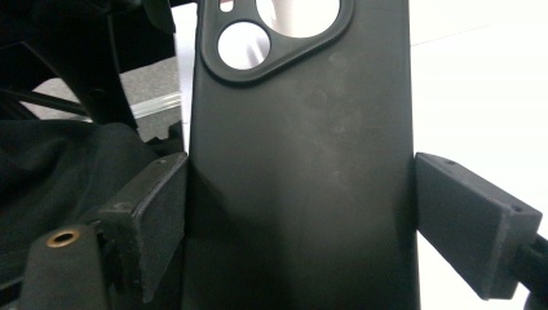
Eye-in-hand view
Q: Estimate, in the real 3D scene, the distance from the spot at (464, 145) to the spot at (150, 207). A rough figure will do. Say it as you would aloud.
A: Twenty-five centimetres.
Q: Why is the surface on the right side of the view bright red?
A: The surface on the right isn't red; it's white.
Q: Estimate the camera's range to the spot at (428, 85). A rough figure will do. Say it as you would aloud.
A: Twenty-eight centimetres.
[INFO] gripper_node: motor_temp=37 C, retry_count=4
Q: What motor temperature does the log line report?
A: 37 C
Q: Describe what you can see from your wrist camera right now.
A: A black phone case with camera cutouts fills the middle of the view, between two dark gripper fingers. A bright white surface is on the right, while dark fabric and a patch of grey floor are visible on the left.
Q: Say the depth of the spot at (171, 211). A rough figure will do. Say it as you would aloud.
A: Seven centimetres.
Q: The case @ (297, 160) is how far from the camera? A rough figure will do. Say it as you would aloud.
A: Eight centimetres.
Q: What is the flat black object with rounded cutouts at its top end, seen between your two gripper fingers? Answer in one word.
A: Case
